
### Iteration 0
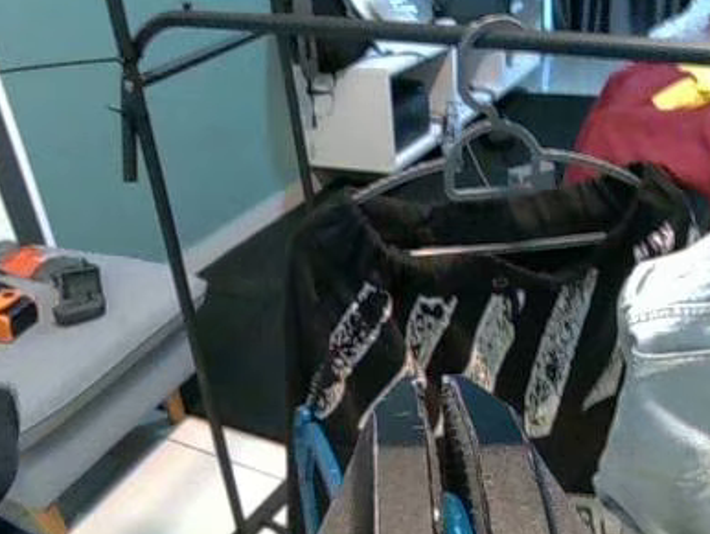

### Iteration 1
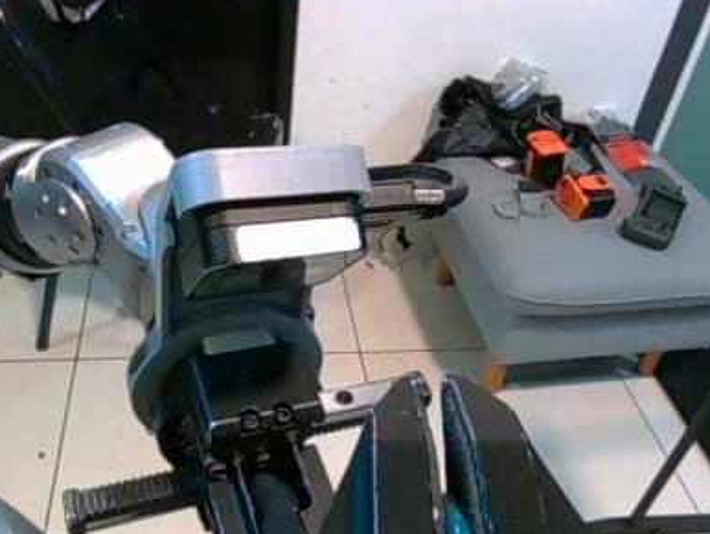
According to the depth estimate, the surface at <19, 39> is 937 mm from the camera.
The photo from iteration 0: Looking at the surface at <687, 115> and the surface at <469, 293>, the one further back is the surface at <687, 115>.
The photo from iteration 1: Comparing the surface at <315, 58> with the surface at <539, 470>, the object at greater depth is the surface at <315, 58>.
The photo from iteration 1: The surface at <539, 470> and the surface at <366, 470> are 21 mm apart.
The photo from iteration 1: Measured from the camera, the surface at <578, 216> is 1138 mm away.
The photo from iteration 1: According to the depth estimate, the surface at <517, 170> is 1214 mm from the camera.
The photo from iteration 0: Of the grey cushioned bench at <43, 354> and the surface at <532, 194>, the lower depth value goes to the surface at <532, 194>.
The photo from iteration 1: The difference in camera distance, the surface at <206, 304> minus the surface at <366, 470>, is 140 mm.
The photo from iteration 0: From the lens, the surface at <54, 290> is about 1242 mm away.
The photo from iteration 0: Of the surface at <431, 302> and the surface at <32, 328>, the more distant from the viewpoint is the surface at <32, 328>.
